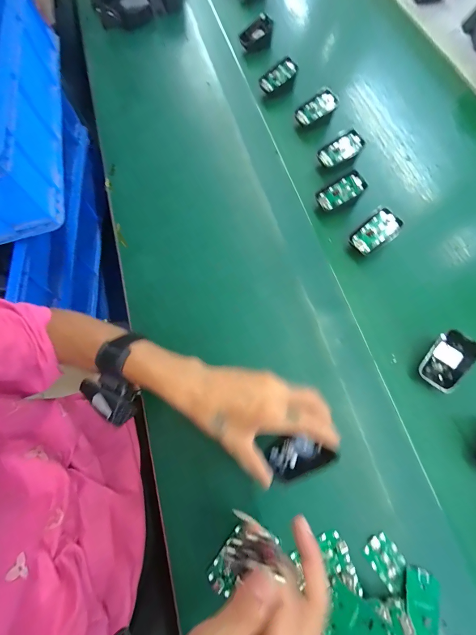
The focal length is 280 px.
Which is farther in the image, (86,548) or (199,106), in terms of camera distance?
(199,106)

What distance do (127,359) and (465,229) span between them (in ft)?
2.176

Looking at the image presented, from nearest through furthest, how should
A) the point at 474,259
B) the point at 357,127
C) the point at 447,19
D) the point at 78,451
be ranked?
the point at 78,451 → the point at 357,127 → the point at 474,259 → the point at 447,19

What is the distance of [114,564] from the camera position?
13.93 inches

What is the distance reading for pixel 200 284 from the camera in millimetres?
510

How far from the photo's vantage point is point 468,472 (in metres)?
0.334

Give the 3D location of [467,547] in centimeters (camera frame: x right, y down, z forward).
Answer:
(24.8, 24.8, 30.7)

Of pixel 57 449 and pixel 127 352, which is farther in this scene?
pixel 57 449

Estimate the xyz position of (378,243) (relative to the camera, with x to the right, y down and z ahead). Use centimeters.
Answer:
(20.0, -10.5, 40.4)

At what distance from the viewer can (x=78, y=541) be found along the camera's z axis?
0.347m

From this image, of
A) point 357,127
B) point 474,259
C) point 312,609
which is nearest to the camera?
point 312,609

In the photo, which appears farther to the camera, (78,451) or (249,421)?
(78,451)

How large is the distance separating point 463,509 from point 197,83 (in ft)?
2.636

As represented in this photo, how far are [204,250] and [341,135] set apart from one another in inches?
11.54

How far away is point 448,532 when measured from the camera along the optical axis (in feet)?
1.041

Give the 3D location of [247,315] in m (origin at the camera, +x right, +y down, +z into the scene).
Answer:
(0.018, -0.003, 0.549)

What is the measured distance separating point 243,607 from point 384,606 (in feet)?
0.586

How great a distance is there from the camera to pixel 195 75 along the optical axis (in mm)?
576

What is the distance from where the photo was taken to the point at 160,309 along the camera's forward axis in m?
0.506

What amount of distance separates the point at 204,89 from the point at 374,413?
657 mm

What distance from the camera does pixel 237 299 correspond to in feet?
1.764

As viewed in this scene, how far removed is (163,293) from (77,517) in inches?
13.03

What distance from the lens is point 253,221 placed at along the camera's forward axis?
474mm
